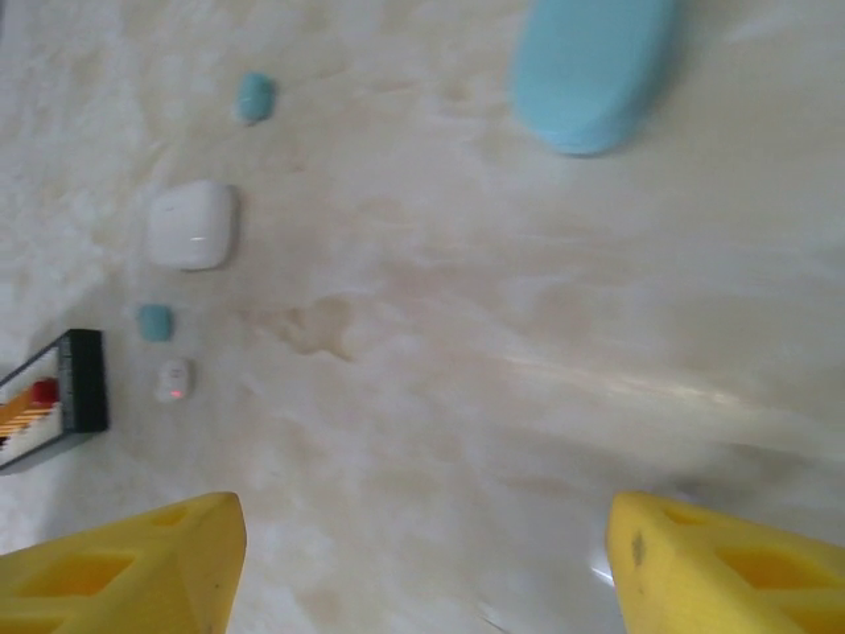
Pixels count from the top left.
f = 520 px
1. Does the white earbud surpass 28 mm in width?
No.
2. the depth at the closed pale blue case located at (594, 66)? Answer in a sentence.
I'd say 140 mm.
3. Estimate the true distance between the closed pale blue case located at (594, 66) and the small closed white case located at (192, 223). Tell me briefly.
Best guess: 199 mm.
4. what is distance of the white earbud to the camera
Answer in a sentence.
I'd say 268 mm.
